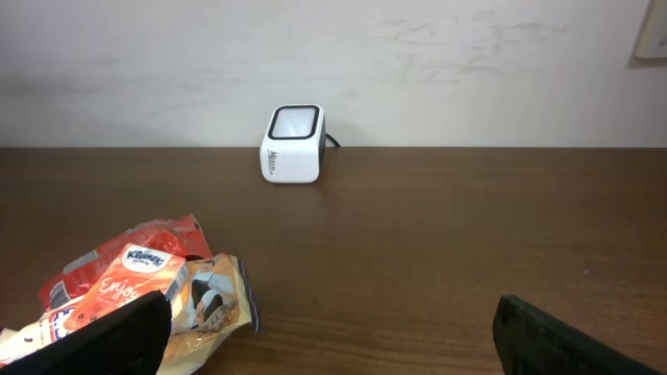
Input: If someone looks at this photo as it is, which side, right or left, should they search for the orange pack located at (147, 270)?
Output: Left.
Input: If I rotate the picture 270 degrees clockwise, is the gripper below or above the glossy red plastic snack packet located at (172, 235)?
Output: Above.
Input: Suppose you stand behind the camera facing the same way. Which shoulder, left or right, is the glossy red plastic snack packet located at (172, 235) closer to?
Output: Left.
